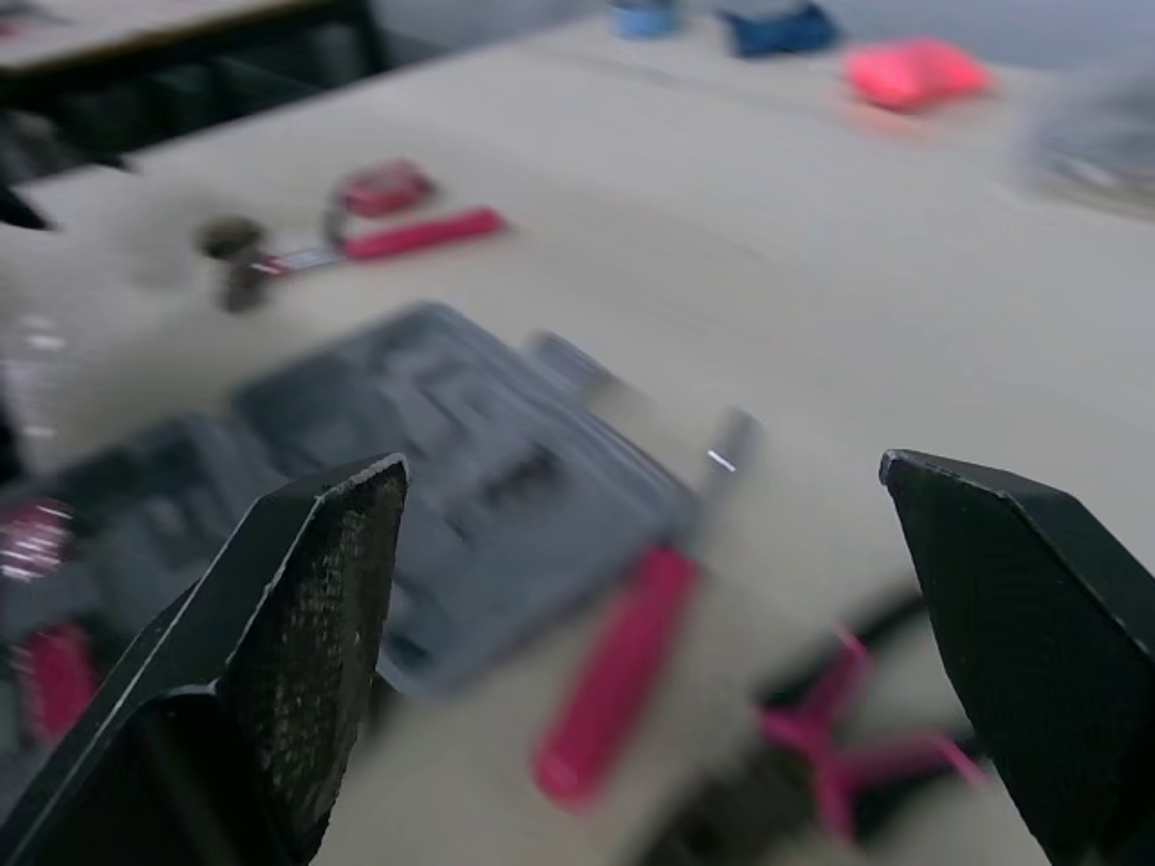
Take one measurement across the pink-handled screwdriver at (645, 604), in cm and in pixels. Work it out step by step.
Physical size ≈ 1.9 cm
Edges: (627, 595), (678, 622)
Size in the image = √((678 - 627)² + (622 - 595)²) = 58 px
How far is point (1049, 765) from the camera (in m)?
0.068
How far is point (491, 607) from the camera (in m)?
0.242
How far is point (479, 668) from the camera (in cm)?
22.2
